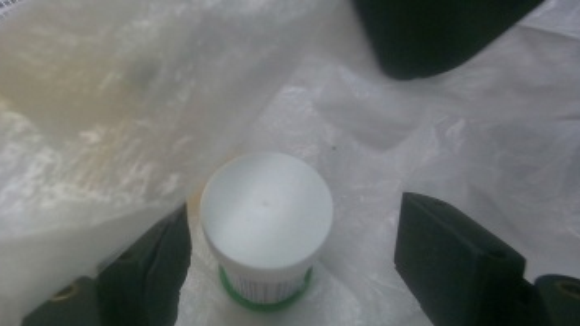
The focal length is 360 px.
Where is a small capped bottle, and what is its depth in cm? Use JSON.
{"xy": [268, 224], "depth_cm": 10.6}
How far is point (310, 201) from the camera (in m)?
0.111
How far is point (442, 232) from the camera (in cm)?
7.9
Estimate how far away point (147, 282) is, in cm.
7.2
